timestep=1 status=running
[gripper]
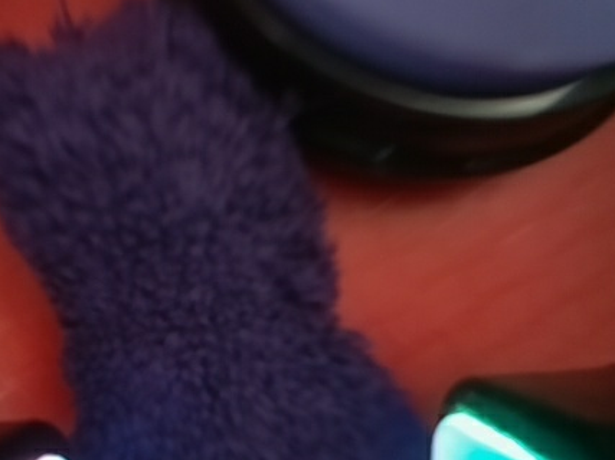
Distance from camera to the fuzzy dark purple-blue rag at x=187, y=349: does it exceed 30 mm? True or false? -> true
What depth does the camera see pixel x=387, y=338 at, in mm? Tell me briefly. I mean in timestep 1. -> Looks like 90 mm.
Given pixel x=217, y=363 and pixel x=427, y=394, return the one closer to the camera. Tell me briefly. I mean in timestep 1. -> Pixel x=217, y=363.
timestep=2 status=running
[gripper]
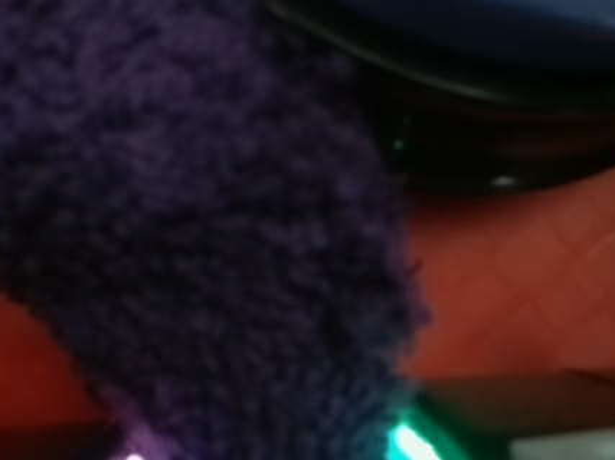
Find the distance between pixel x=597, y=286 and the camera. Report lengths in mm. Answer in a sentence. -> The camera is 80 mm from pixel x=597, y=286.
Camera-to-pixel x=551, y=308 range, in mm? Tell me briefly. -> Estimated at 79 mm.
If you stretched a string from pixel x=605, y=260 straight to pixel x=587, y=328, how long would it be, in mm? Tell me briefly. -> About 12 mm apart.
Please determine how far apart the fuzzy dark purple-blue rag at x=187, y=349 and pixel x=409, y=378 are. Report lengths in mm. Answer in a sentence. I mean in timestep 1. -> It's about 47 mm.
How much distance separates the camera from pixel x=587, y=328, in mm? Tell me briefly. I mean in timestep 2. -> Depth: 80 mm.
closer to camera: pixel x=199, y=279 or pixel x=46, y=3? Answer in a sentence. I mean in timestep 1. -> Pixel x=199, y=279 sits closer.
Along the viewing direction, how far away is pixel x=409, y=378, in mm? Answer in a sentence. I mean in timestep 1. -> Its depth is about 90 mm.
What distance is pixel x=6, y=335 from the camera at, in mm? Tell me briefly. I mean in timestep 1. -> Somewhere near 80 mm.
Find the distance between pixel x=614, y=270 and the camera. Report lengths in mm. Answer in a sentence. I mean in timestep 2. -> It's roughly 81 mm from the lens.
